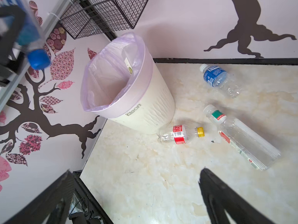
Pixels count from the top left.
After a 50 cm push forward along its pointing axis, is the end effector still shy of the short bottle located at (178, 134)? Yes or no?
No.

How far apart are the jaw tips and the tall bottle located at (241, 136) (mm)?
441 mm.

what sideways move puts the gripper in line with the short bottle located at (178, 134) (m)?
Right 0.148 m.

